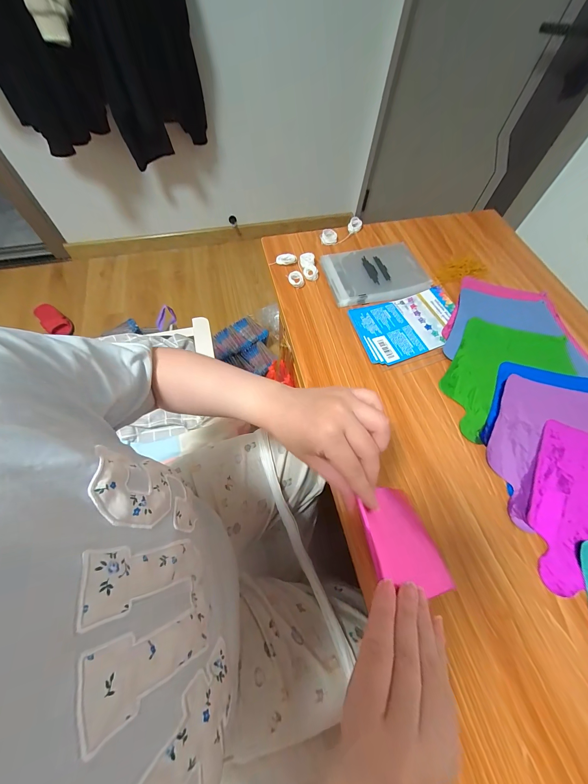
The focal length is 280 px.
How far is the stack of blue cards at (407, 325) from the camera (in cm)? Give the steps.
Edges: (356, 332), (455, 305)
Actual size ≈ 17.8 cm
Size in pixels = √((455 − 356)² + (332 − 305)²) = 103 px
Depth = focal length × actual size ÷ size in pixels = 280 × 17.8 ÷ 103 = 48.4 cm
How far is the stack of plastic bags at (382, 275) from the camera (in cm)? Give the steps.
Edges: (328, 285), (423, 269)
Actual size ≈ 18.6 cm
Size in pixels = √((423 − 328)² + (285 − 269)²) = 96 px
Depth = focal length × actual size ÷ size in pixels = 280 × 18.6 ÷ 96 = 54.2 cm
